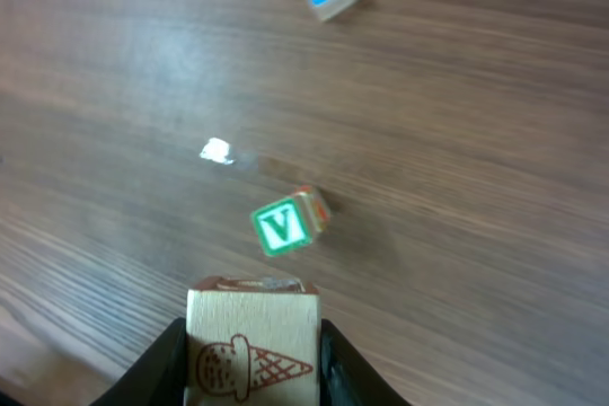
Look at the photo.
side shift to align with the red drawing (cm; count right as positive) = -0.3
